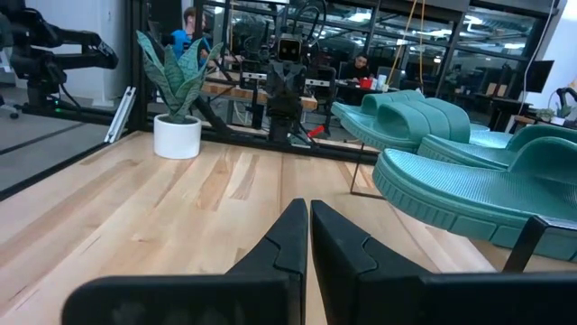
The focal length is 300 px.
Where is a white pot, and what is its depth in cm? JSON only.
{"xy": [177, 136], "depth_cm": 59.7}
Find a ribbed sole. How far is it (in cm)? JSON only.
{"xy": [460, 222], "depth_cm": 18.4}
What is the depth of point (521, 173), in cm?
25.2
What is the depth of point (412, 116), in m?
0.351
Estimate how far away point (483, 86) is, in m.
4.128
